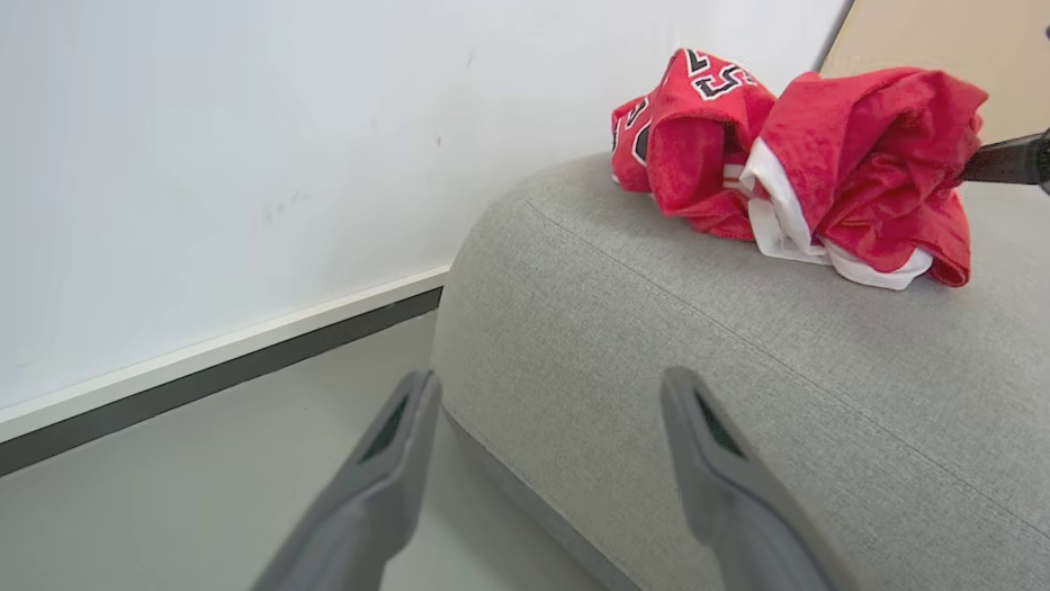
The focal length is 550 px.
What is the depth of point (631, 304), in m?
0.381
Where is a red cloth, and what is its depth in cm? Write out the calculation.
Position in the image: (873, 141)
Opposite edges: (614, 146), (958, 179)
Size in pixels = sqrt((958 - 614)^2 + (179 - 146)^2) = 346 px
Real size: about 22.1 cm
Depth = focal length * real size / size in pixels = 550 * 22.1 / 346 = 35.1 cm
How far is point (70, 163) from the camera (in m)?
0.389
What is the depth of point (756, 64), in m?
1.172
